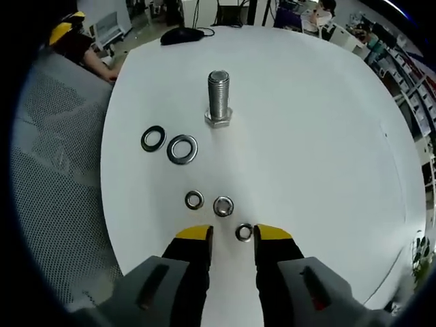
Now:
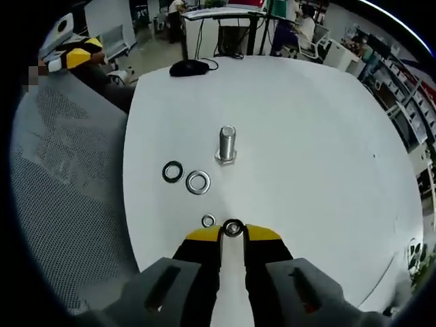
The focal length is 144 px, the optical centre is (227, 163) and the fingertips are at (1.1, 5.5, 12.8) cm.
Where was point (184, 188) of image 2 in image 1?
[165, 157]
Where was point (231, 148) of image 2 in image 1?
[224, 102]
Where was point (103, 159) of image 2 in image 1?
[90, 139]
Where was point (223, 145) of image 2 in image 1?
[213, 96]
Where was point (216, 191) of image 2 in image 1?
[205, 161]
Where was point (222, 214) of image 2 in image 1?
[211, 190]
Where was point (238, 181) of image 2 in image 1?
[234, 147]
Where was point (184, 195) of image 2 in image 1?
[165, 166]
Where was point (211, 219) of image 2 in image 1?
[197, 197]
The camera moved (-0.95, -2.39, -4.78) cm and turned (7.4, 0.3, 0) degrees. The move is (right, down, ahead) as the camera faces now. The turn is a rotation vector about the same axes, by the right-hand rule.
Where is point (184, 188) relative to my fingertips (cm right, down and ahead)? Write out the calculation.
In image 1: (165, 157)
Lens distortion: too large to triangulate
Depth by eye ≈ 20.4 cm
Right of the camera ≈ -6.3 cm
Down from the camera ≈ 3.7 cm
Offset = (right, down, depth) − fingertips = (-6.3, 3.7, 20.4) − (1.1, 5.5, 12.8) = (-7.4, -1.8, 7.6) cm
Between the fingers? no
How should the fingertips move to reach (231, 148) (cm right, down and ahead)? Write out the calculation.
In image 1: (224, 102)
Lens distortion: too large to triangulate
Depth by eye ≈ 19.1 cm
Right of the camera = (x − centre x) × depth ÷ focal length = (231 − 227) × 19.1 ÷ 144 = 0.5 cm
Down from the camera = (y − centre y) × depth ÷ focal length = (148 − 163) × 19.1 ÷ 144 = -2.0 cm
Offset = (right, down, depth) − fingertips = (0.5, -2.0, 19.1) − (1.1, 5.5, 12.8) = (-0.6, -7.5, 6.3) cm
Between the fingers? no
